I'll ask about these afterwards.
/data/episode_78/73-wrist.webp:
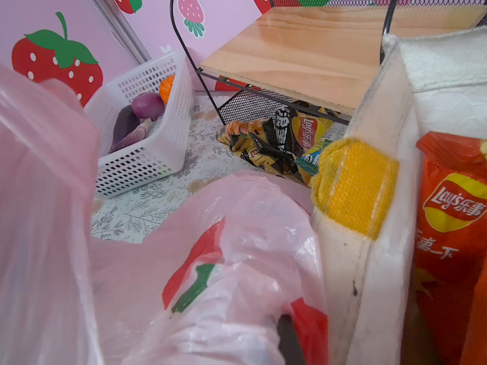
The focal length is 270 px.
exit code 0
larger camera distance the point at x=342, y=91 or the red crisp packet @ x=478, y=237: The point at x=342, y=91
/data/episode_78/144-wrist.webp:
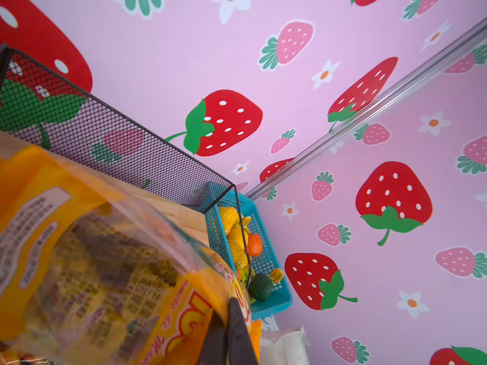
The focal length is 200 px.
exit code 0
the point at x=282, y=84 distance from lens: 42.4cm
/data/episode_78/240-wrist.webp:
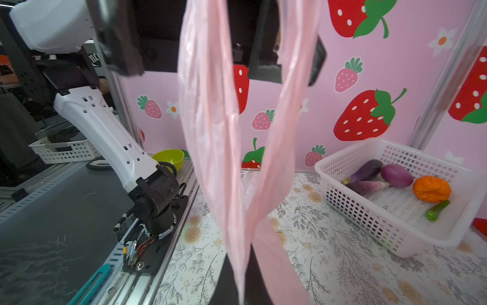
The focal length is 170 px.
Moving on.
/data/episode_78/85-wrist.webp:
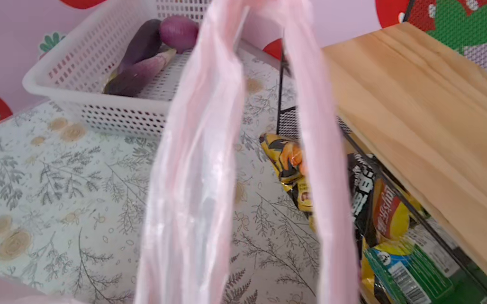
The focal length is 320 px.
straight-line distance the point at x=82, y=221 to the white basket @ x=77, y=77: 22.3cm
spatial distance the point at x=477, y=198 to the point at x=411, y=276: 9.7cm
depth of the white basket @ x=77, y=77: 50.4cm
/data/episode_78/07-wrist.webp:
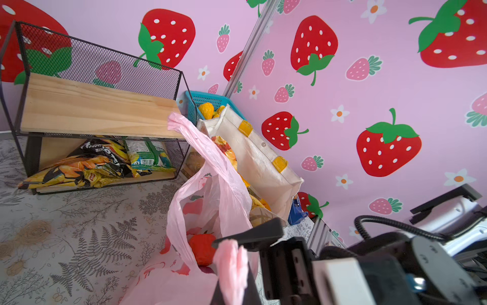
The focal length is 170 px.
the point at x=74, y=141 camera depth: 44.1cm
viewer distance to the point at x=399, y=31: 51.2cm
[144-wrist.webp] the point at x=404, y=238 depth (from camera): 59.0cm
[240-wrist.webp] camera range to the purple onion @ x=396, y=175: 50.1cm
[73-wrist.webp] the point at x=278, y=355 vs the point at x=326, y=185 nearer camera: The point at x=278, y=355
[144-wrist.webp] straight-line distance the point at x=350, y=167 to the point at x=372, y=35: 34.8cm
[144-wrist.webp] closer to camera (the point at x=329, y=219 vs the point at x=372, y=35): The point at x=372, y=35
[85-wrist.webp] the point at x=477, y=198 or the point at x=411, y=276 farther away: The point at x=411, y=276
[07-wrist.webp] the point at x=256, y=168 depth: 53.9cm
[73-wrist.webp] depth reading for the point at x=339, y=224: 10.9cm
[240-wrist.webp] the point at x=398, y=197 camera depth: 49.1cm
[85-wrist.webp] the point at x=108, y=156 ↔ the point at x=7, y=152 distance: 16.3cm
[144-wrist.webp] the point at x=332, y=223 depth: 68.2cm
